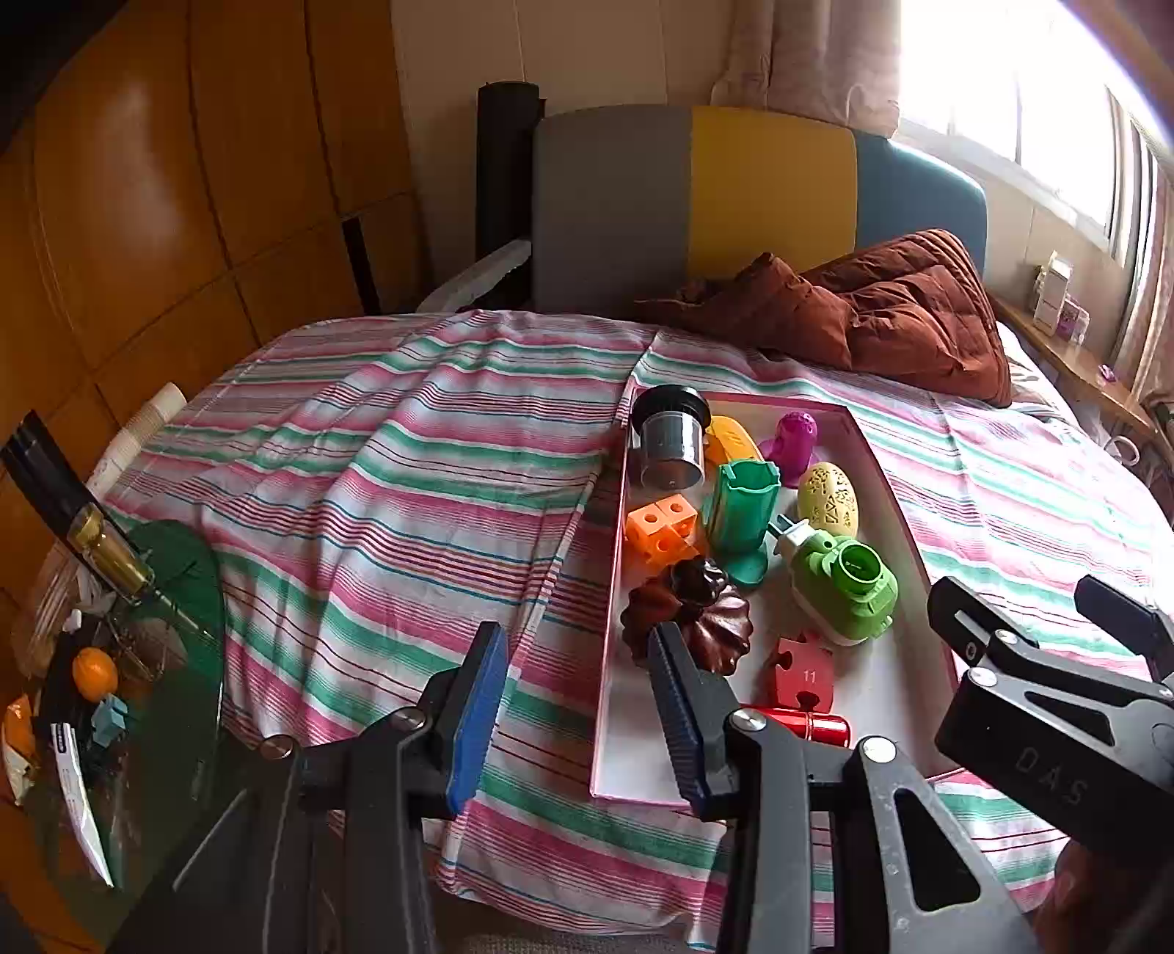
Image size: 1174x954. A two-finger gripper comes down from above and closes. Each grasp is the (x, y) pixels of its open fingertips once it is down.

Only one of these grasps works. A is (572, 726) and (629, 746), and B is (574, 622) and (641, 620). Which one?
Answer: A

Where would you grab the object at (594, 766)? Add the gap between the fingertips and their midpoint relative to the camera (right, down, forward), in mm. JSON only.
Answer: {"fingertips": [[564, 746], [633, 724]], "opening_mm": 34, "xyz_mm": [10, 104, 192]}

